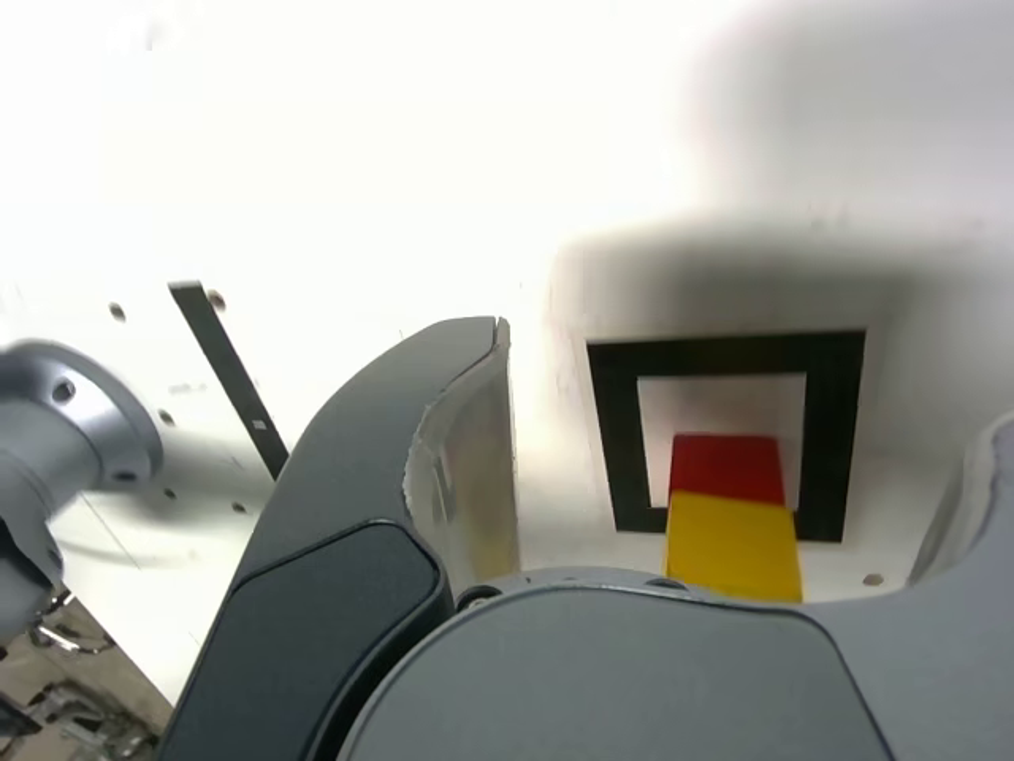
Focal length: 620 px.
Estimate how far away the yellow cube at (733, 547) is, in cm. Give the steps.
Physical size ≈ 4.0 cm
Edges: (668, 538), (796, 556)
Size in the image = √((796 - 668)² + (556 - 538)²) = 129 px
Distance = focal length × physical size / size in the image = 620 × 4.0 / 129 = 19.2 cm
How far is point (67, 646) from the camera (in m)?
2.414
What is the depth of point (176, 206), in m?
0.259
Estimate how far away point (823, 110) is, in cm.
17.7
